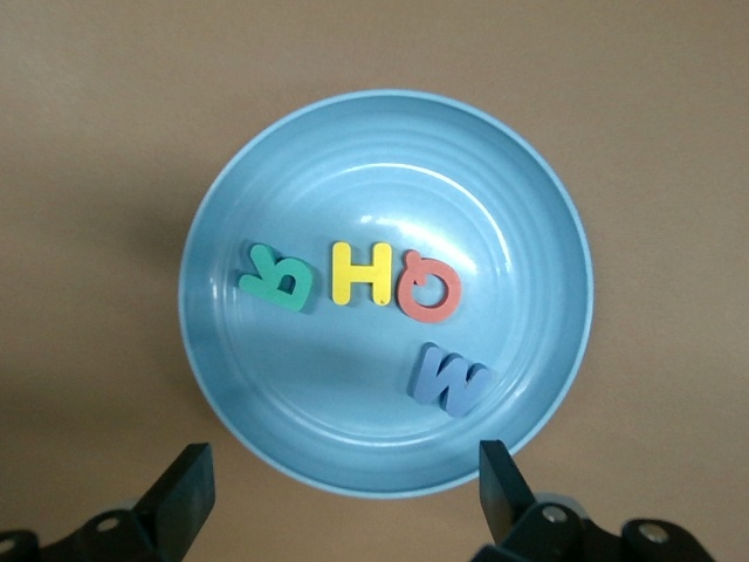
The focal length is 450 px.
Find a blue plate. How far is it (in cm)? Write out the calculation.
Position in the image: (304, 176)
Endpoints: (208, 401), (562, 186)
Size in pixels = √((562 - 208)² + (401 - 186)²) = 414 px
True size ≈ 19.6 cm
Distance = focal length · true size / size in pixels = 450 · 19.6 / 414 = 21.3 cm
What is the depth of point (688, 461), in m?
0.259
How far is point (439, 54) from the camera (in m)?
0.225
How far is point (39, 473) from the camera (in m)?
0.244
